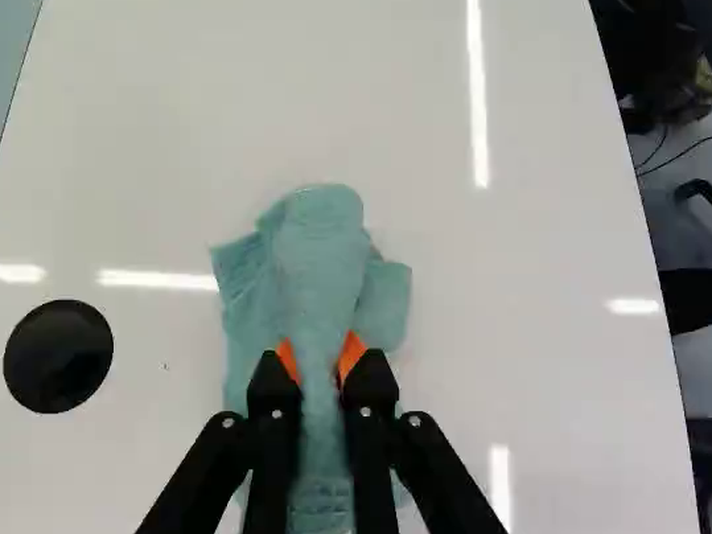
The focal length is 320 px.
The green cloth towel located at (308, 279) or the black round inset located at (58, 353): which one is farther away from the camera?
[A] the black round inset
[B] the green cloth towel
=> A
What's the minimum gripper opening that fits around the black round inset located at (58, 353)?
[A] 181 mm
[B] 90 mm
[C] 363 mm
[D] 45 mm
=> B
I need the actual distance from the black round inset located at (58, 353) to the green cloth towel located at (308, 279), not the on-screen one.
[A] 22 mm
[B] 106 mm
[C] 230 mm
[D] 49 mm
=> C
